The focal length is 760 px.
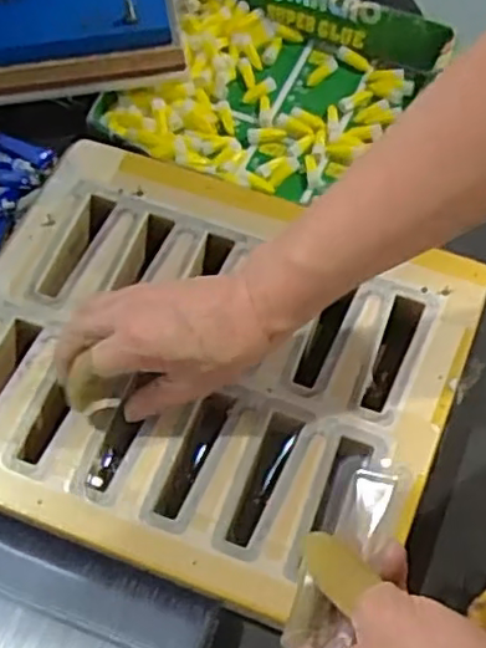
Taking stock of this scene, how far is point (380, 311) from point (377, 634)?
0.899ft

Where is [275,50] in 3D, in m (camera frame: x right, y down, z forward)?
(0.029, -0.243, 0.713)

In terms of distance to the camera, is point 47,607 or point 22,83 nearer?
point 47,607

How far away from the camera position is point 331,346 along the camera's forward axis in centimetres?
53.6

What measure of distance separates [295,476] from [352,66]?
0.402 metres

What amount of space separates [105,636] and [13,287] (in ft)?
0.839

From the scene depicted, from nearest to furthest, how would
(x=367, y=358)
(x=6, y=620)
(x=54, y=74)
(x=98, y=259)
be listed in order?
1. (x=6, y=620)
2. (x=367, y=358)
3. (x=98, y=259)
4. (x=54, y=74)

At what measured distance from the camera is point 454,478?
1.674ft

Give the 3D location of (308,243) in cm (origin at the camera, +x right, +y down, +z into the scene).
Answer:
(3.7, -4.5, 43.8)

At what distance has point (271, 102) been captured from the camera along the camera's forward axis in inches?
27.36

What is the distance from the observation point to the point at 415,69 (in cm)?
70.2

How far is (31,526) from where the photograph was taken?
0.479 m

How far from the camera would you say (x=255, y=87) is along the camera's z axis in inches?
27.30

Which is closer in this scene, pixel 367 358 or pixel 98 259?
pixel 367 358

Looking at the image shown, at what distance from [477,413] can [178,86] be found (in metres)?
0.373

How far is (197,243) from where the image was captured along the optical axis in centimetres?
58.0

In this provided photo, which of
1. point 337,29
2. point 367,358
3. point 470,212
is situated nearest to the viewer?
point 470,212

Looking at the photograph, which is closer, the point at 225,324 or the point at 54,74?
the point at 225,324

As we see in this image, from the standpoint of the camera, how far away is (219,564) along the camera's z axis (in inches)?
17.97

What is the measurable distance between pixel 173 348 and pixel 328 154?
283 mm

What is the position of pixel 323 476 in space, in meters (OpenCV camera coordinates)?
(0.052, 0.099, 0.483)

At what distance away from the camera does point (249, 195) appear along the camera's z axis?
606 millimetres

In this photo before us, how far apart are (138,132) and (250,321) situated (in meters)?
0.269
